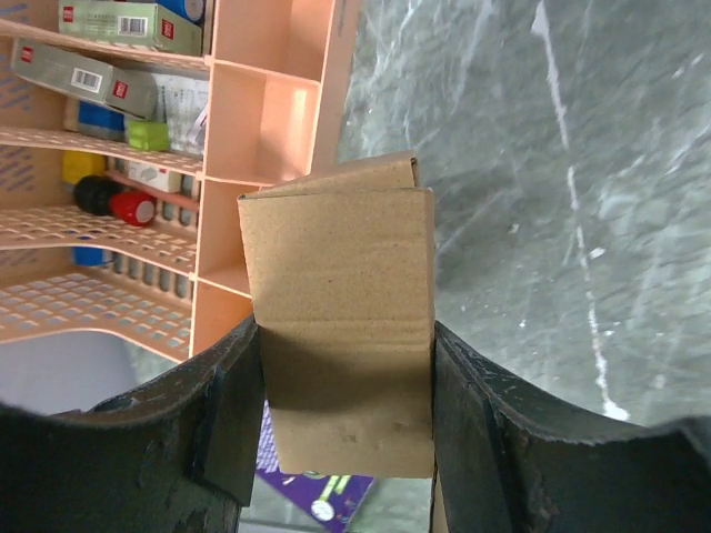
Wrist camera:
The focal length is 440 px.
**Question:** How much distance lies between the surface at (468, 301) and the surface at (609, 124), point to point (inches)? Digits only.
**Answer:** 6.3

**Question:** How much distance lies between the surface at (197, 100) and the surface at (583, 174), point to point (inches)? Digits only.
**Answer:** 13.0

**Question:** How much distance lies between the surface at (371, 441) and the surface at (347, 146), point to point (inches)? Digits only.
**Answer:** 10.9

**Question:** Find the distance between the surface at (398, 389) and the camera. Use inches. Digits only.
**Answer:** 5.2

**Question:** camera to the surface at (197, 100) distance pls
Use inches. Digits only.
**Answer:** 15.6

